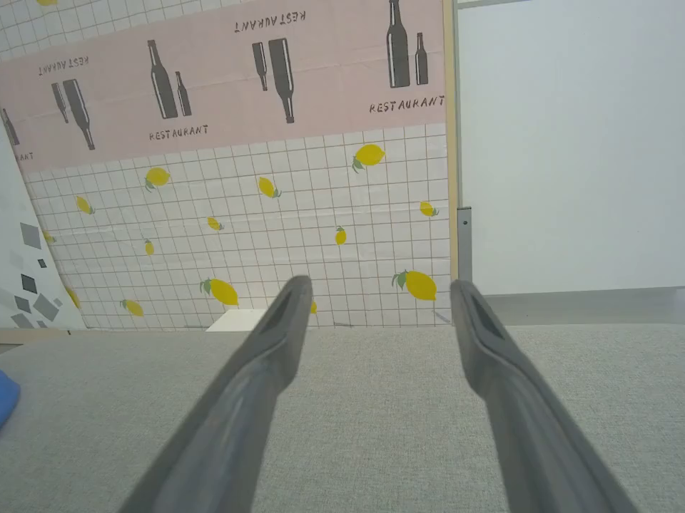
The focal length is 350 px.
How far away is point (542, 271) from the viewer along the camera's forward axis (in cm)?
101.0

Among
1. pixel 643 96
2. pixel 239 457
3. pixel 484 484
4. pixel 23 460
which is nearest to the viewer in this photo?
pixel 239 457

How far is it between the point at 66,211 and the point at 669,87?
170.3 cm

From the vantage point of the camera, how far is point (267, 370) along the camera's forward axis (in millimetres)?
84

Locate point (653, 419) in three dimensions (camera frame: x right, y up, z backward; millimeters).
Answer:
(253, -133, -263)

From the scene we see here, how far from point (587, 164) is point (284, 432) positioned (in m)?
0.991

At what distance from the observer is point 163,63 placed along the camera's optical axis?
89.6 cm

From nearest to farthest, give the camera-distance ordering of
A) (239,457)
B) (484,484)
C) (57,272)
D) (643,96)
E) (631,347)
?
(239,457) → (484,484) → (631,347) → (643,96) → (57,272)

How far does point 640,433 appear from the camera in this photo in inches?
9.93

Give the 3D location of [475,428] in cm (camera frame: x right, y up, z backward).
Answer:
(11.0, -14.3, -28.4)

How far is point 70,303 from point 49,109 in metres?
0.636

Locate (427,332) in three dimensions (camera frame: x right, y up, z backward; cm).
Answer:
(11.1, -9.8, -45.0)

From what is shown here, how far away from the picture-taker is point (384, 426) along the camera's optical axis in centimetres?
30.3

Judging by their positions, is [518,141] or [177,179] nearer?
[518,141]

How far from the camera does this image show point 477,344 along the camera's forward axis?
0.082m

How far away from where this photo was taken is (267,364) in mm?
85

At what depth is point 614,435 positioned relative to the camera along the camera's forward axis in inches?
10.00

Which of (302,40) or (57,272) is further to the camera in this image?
(57,272)

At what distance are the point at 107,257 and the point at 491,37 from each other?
1.272 meters

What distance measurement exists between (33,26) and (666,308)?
1.927m

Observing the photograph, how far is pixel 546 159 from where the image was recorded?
2.970 ft

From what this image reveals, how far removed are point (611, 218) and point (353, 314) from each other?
76.7cm

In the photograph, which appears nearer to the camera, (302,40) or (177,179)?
(302,40)
